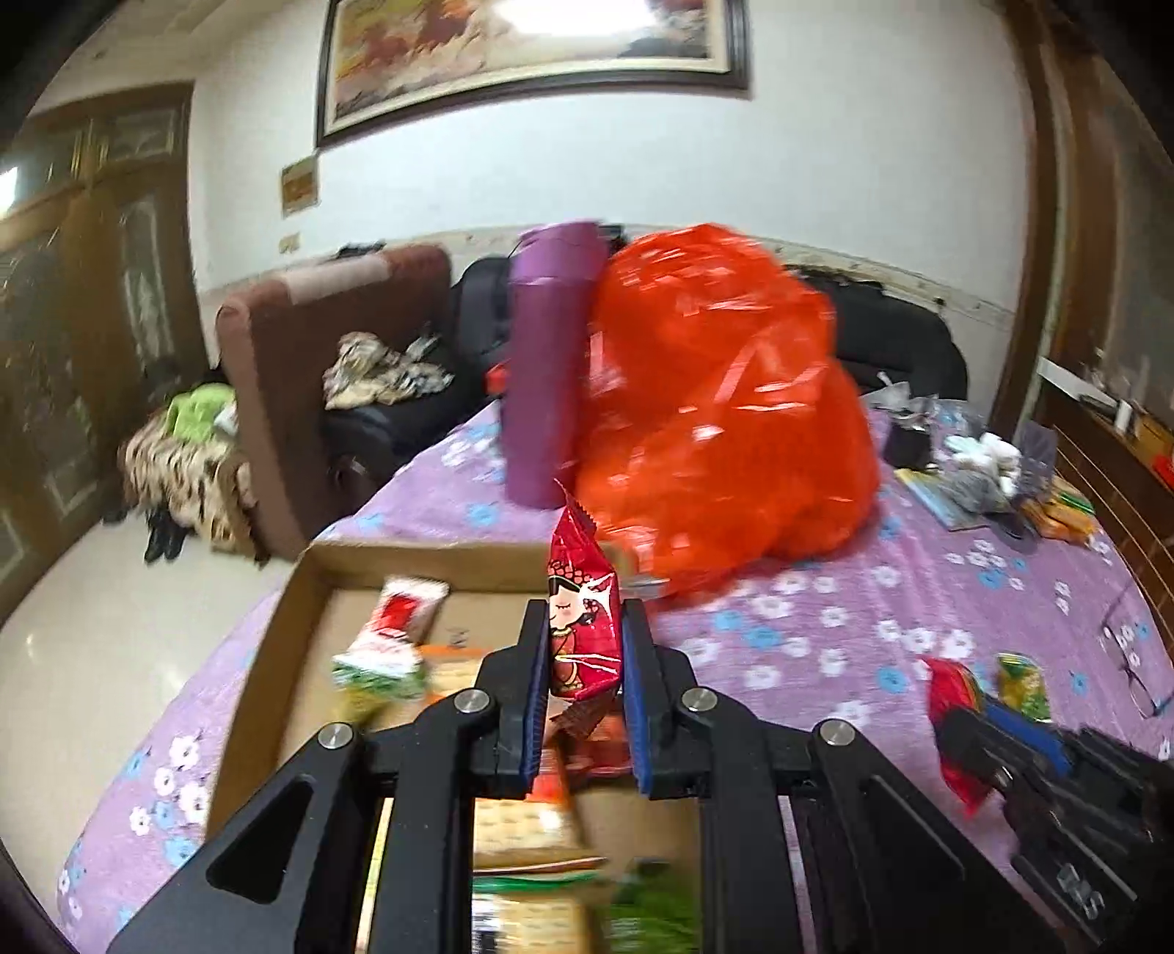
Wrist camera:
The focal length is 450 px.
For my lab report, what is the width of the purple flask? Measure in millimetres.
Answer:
Maybe 57 mm.
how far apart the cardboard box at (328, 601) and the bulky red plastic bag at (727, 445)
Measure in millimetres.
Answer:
They're about 273 mm apart.
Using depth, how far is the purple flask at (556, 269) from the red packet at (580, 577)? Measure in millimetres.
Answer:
It's about 246 mm.
